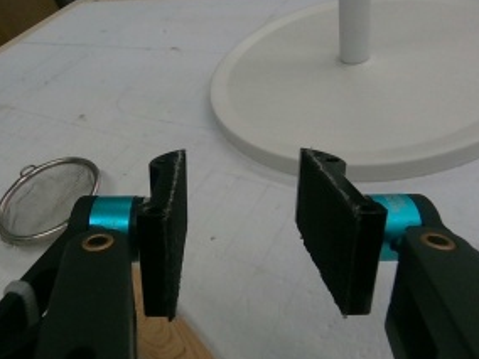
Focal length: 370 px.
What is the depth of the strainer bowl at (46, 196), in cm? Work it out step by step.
Physical size ~ 7.1 cm
Edges: (7, 240), (79, 157)
Size in the image = sqrt((79 - 7)**2 + (240 - 157)**2) = 110 px
Depth = focal length * physical size / size in the image = 370 * 7.1 / 110 = 23.9 cm
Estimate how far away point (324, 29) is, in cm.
29.3
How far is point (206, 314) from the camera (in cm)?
16.2
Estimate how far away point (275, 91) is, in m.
0.250
